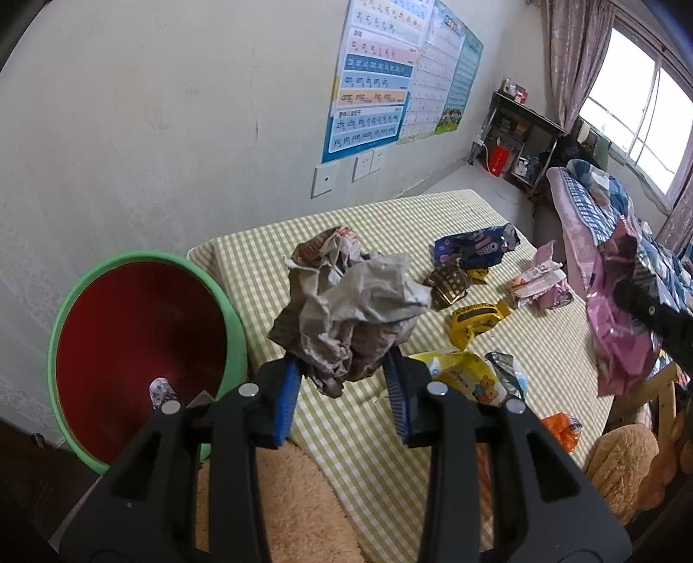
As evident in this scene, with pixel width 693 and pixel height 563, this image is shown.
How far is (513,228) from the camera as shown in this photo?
0.293 meters

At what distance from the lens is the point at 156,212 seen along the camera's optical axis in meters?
0.352

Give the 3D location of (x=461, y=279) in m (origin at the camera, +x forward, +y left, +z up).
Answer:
(0.299, -0.140, -0.007)

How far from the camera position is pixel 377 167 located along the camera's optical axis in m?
0.872

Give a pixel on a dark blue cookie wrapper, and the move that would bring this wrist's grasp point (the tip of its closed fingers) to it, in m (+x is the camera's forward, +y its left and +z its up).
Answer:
(477, 249), offset (0.199, -0.180, 0.068)

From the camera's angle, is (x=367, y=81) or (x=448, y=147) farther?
(x=448, y=147)

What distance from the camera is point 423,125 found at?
0.960 m

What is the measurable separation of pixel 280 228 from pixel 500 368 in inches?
12.30

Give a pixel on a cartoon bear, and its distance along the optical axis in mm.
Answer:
[489, 392], 199 mm

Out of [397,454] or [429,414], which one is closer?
[429,414]

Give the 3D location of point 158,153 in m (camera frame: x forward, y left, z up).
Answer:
(0.297, 0.275, 0.178)

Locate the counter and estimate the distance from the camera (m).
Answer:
(375,462), 0.181 m

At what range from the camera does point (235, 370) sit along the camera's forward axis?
0.190 meters

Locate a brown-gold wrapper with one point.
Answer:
(451, 284)

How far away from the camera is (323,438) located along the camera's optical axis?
0.188m

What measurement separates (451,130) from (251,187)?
1288 millimetres

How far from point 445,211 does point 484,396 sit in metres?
0.359

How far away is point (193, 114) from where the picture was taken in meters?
0.303

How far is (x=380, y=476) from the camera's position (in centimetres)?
17.3

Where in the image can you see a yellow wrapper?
(477, 318)

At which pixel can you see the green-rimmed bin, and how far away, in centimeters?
[143,351], 31.1 centimeters

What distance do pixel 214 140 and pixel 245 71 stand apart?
0.128 meters

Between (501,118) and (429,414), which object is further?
(501,118)
